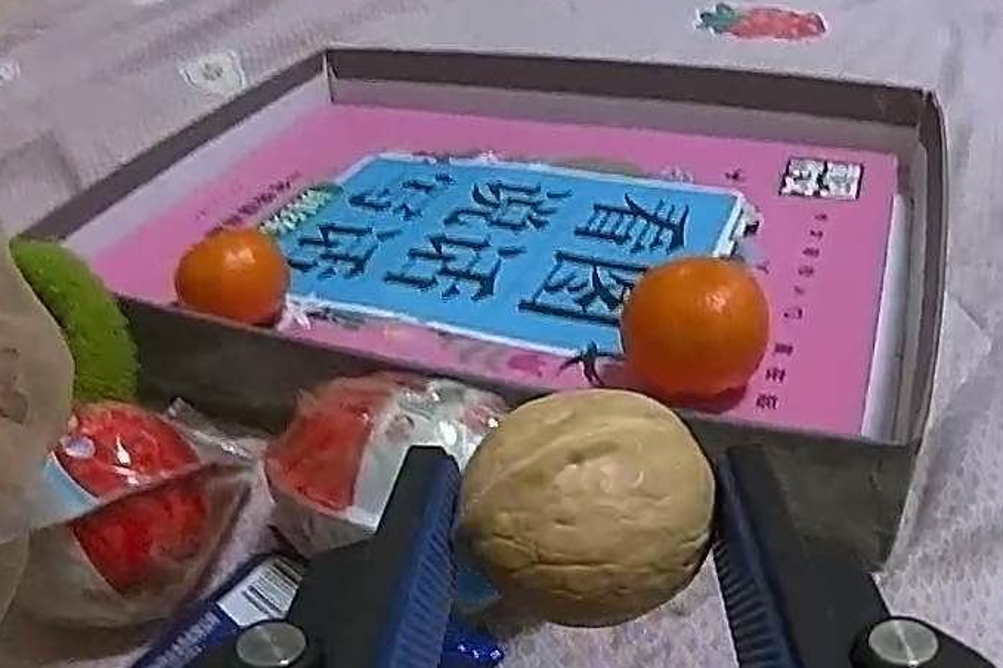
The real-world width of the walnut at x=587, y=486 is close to 3.3 cm.
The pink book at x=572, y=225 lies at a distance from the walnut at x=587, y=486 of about 23.0 cm.
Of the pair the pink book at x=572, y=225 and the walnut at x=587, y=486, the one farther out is the pink book.
